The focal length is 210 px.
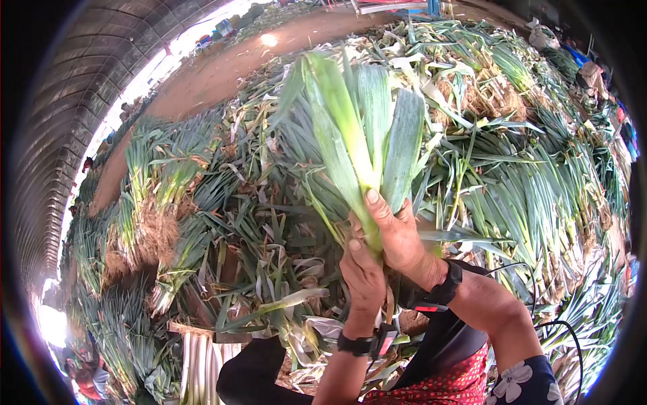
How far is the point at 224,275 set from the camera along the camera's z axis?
93.6 centimetres

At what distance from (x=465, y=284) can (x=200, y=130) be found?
180.1 cm

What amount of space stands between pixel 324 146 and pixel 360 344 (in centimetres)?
29.3

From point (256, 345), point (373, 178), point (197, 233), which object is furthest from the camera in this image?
point (197, 233)

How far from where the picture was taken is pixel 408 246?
0.790 ft

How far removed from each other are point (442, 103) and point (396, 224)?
0.978 meters

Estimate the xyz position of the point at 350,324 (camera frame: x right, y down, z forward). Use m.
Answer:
(0.033, 0.180, 0.286)

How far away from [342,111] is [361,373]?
1.282ft

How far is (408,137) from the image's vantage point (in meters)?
0.201

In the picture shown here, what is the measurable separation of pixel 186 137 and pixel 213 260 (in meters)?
0.978

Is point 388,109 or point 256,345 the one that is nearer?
point 388,109

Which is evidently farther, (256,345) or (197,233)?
(197,233)

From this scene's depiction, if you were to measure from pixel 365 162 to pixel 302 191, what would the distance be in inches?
25.59

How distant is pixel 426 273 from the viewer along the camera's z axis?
0.797ft

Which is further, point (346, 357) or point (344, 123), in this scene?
point (346, 357)

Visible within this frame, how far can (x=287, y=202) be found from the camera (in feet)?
3.231

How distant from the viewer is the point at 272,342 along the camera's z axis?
598 mm

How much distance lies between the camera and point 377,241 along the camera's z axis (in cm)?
27.6

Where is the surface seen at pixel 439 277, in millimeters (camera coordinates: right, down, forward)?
(150, 93, 243)

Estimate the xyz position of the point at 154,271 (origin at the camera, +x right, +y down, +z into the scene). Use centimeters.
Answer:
(-127.8, 44.9, 105.0)

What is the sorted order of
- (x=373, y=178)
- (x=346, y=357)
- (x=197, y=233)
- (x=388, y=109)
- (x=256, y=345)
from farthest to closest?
(x=197, y=233) → (x=256, y=345) → (x=346, y=357) → (x=373, y=178) → (x=388, y=109)

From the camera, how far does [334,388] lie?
0.246 meters

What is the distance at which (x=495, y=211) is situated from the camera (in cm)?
66.7
